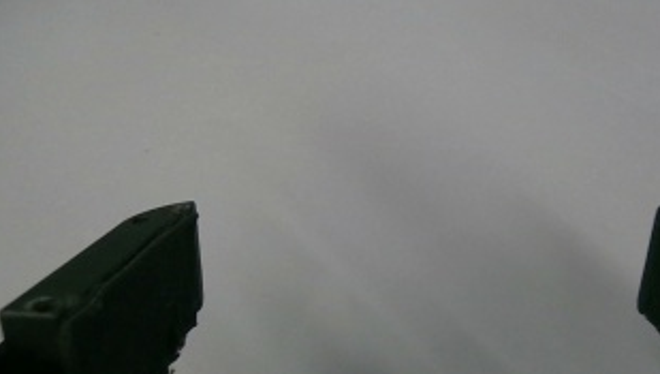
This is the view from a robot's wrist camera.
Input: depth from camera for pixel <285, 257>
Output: Approximately 15.5 cm
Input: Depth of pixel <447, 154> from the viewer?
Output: Approximately 17.1 cm
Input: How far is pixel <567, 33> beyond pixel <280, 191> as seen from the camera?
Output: Approximately 3.2 cm
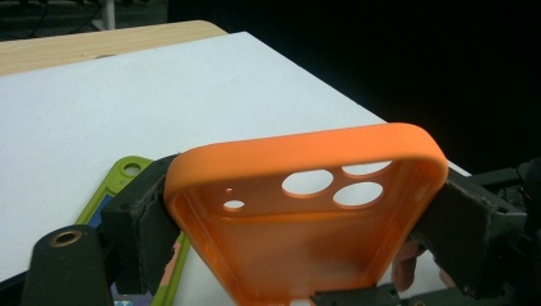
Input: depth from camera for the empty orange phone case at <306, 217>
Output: Approximately 8.9 cm
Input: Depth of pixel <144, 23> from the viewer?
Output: Approximately 180.7 cm
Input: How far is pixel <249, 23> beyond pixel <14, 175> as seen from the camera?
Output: Approximately 102.8 cm
